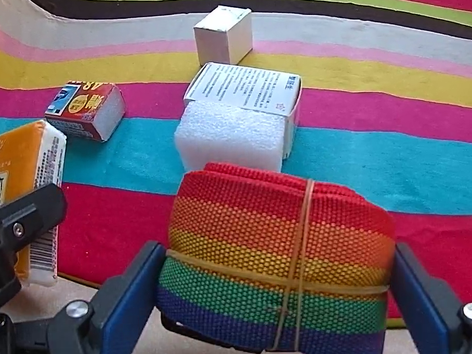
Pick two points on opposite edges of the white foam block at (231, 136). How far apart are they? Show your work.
Actual span ≈ 5.7 cm
Edge pixels: (174, 136), (284, 136)
Apparent span = 284 - 174 = 110 px
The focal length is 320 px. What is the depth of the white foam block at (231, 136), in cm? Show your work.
Distance = focal length × actual span / apparent span = 320 × 5.7 / 110 = 16.6 cm
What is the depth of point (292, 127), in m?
0.192
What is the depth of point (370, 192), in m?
0.191
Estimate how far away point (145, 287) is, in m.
0.091
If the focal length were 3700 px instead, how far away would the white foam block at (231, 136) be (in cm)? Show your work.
Distance = focal length × actual span / apparent span = 3700 × 5.7 / 110 = 191.7 cm
